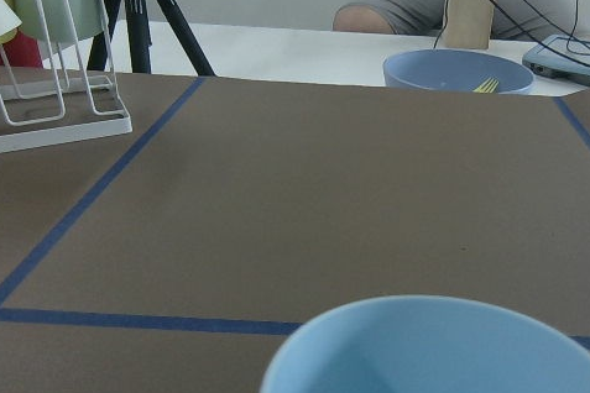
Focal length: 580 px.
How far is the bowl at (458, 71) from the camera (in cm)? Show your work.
True size ≈ 19.6 cm
Edge pixels: (383, 66), (532, 74)
Apparent size = √((532 - 383)² + (74 - 66)²) = 149 px
Depth = focal length × true size / apparent size = 580 × 19.6 / 149 = 76.3 cm
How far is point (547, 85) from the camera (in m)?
1.018
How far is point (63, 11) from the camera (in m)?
0.475
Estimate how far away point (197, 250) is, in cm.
35.7
